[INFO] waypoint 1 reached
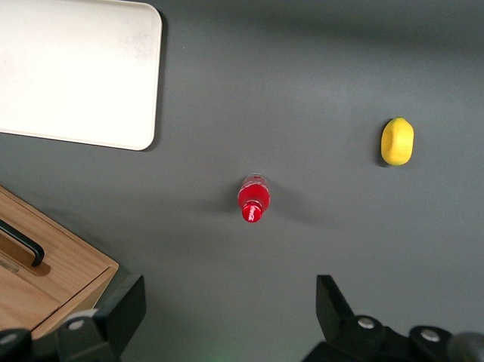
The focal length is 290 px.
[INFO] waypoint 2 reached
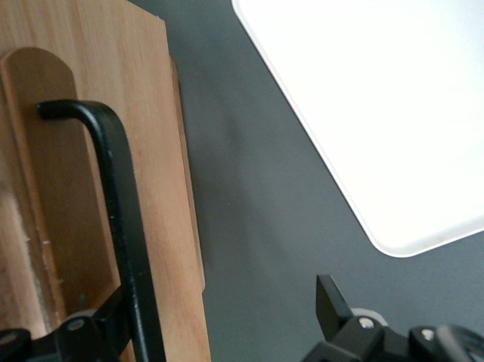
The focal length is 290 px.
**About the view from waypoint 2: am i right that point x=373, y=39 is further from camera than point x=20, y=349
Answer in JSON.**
{"answer": true}

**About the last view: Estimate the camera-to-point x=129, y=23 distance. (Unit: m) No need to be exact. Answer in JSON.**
{"answer_m": 0.19}

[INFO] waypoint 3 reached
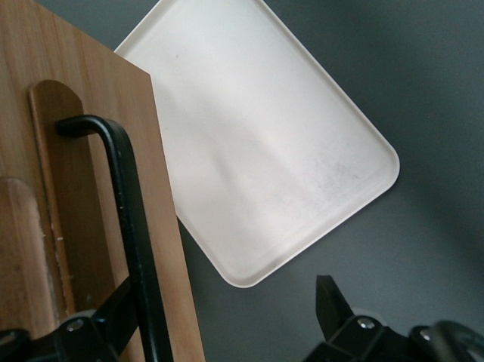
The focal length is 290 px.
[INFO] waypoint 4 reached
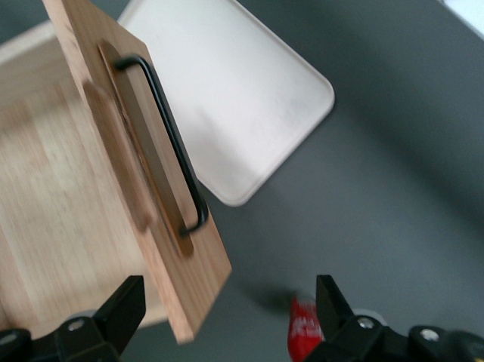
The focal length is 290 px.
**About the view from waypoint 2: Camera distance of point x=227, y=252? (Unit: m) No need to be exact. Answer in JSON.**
{"answer_m": 0.43}

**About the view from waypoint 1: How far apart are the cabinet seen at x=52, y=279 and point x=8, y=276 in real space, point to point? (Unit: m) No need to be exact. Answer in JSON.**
{"answer_m": 0.06}

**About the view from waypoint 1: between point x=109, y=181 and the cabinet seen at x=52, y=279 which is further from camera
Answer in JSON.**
{"answer": "point x=109, y=181"}

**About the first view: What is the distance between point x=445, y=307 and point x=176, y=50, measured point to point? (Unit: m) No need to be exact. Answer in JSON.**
{"answer_m": 0.76}

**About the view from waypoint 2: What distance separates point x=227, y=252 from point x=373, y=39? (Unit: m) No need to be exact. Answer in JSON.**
{"answer_m": 0.33}

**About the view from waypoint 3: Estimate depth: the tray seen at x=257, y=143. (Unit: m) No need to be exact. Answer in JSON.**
{"answer_m": 0.39}

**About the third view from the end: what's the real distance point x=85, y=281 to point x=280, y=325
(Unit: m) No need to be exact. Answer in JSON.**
{"answer_m": 0.37}

